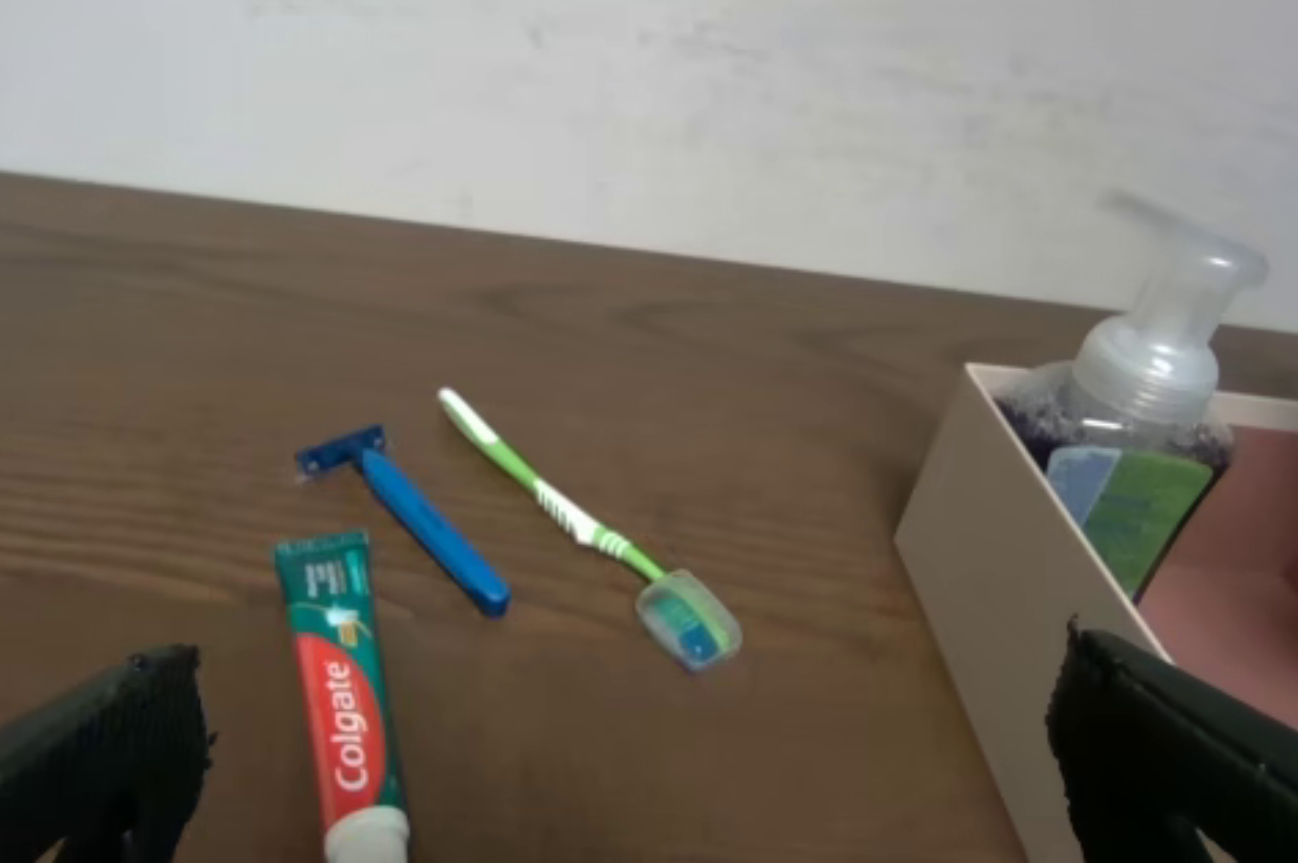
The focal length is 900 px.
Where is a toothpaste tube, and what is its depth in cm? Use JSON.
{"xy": [320, 564], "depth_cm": 31.8}
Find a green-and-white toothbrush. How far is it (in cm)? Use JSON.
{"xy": [680, 611], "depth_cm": 32.0}
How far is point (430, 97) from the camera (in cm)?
57.0
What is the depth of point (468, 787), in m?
0.265
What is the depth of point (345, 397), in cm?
42.5
